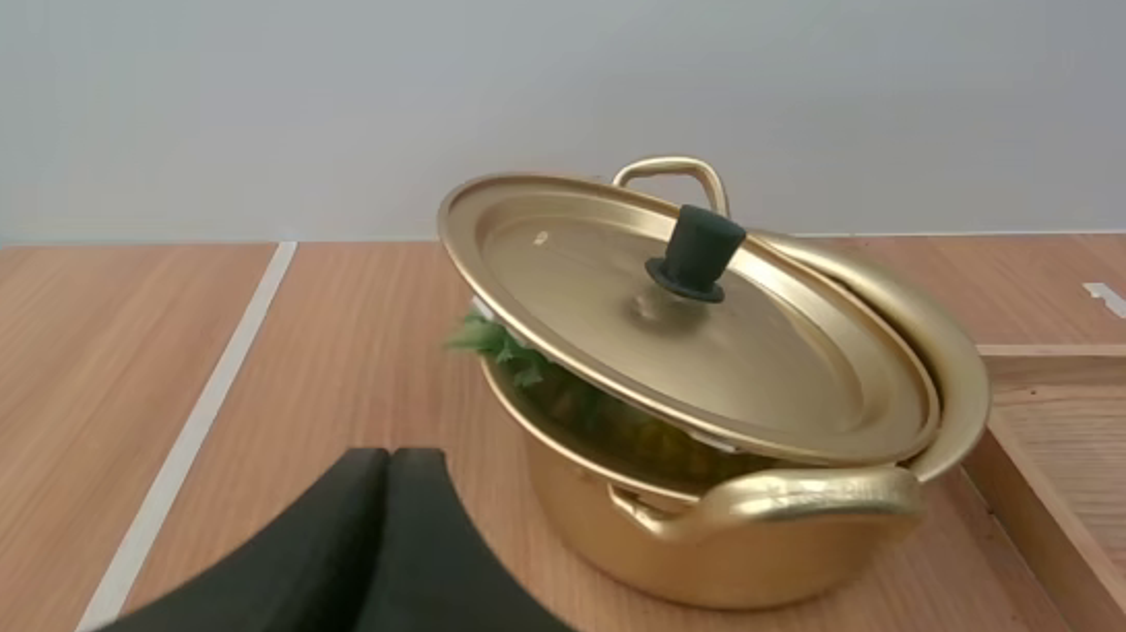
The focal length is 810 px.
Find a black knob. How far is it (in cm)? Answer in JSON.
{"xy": [705, 240], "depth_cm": 25.3}
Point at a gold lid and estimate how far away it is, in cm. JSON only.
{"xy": [784, 370], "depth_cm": 25.0}
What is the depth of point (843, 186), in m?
0.462
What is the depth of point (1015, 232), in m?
0.471
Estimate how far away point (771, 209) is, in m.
0.472
